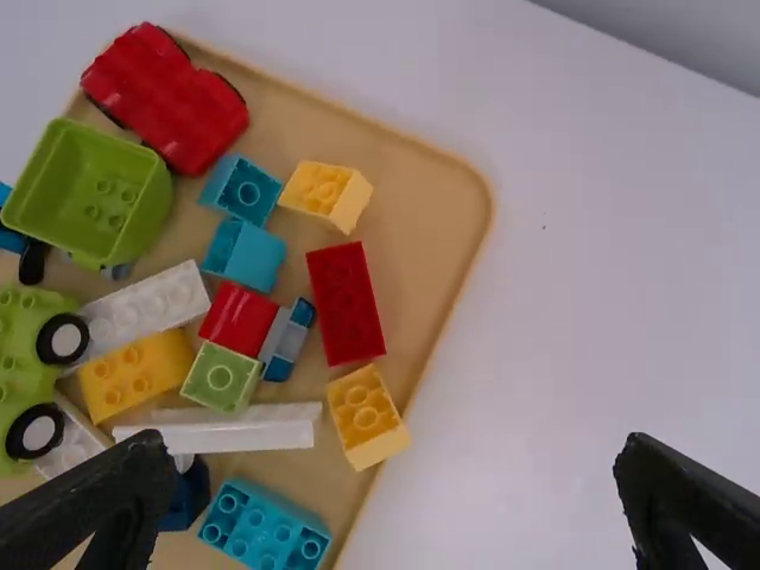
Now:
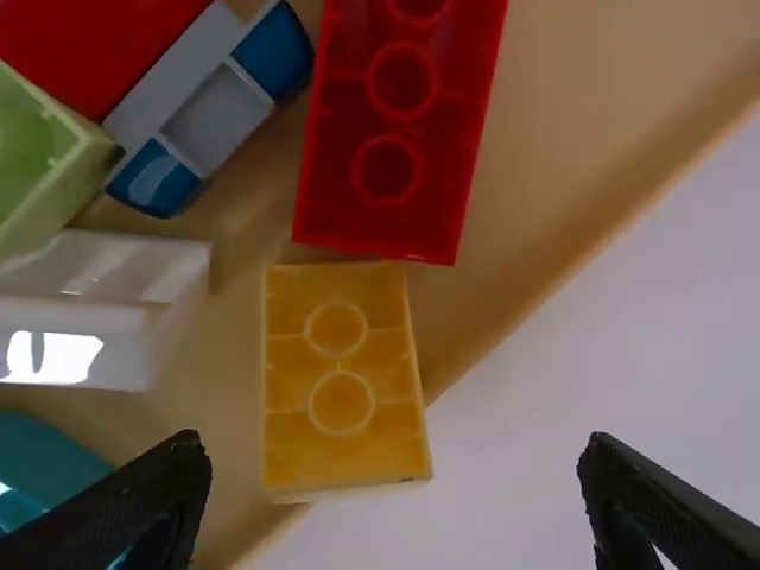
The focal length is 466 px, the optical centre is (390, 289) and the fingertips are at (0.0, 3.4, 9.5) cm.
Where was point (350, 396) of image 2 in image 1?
[369, 416]
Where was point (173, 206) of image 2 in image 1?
[286, 375]
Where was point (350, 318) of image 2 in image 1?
[361, 391]
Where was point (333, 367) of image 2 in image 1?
[360, 408]
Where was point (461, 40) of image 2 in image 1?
[358, 282]
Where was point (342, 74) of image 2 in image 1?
[326, 309]
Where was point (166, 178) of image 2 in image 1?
[281, 366]
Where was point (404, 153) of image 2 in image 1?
[356, 323]
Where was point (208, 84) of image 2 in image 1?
[285, 331]
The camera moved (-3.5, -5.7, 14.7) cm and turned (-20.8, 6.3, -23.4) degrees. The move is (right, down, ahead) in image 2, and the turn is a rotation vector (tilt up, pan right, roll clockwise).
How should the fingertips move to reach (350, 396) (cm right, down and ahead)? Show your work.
Same point in image 1: (369, 416)
Lens distortion: small
Corrected for the turn = (369, 416) rotated by (20.8, -6.3, 23.4) degrees = (305, 220)
Shift in y = 220 - 396 = -176 px
Pixels from centre = 220 - 289 = -69 px
Depth = (focal length * move down - pixels from centre * move ahead) / shift = (466 * (-5.7) - (-69) * 14.7) / (-176) = (-2656.2 - (-1014.3)) / (-176) = -1641.9 / (-176) = 9.3 cm
Right of the camera = (x - centre x) * depth / focal length = (350 - 390) * 9.3 / 466 = -0.8 cm
Down from the camera = (y - centre y) * depth / focal length = (396 - 289) * 9.3 / 466 = 2.1 cm
From the fingertips = (right, down, depth) - fingertips = (-0.8, 2.1, 9.3) - (0.0, 3.4, 9.5) = (-0.8, -1.3, -0.2) cm
Is that point where the fingertips would close? maybe
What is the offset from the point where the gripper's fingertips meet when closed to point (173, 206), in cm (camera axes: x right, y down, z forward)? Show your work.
Same point in image 1: (286, 375)
Lens distortion: small
Corrected for the turn = (286, 375) rotated by (20.8, -6.3, 23.4) degrees = (237, 146)
Shift in x = 237 - 173 = 64 px
Pixels from centre = 237 - 390 = -153 px
Depth = (focal length * move right - pixels from centre * move ahead) / shift = (466 * (-3.5) - (-153) * 14.7) / 64 = (-1631 - (-2249.1)) / 64 = 618.1 / 64 = 9.7 cm
Right of the camera = (x - centre x) * depth / focal length = (173 - 390) * 9.7 / 466 = -4.5 cm
Down from the camera = (y - centre y) * depth / focal length = (206 - 289) * 9.7 / 466 = -1.7 cm
From the fingertips = (right, down, depth) - fingertips = (-4.5, -1.7, 9.7) - (0.0, 3.4, 9.5) = (-4.5, -5.1, 0.2) cm
Is that point where the fingertips would close? no
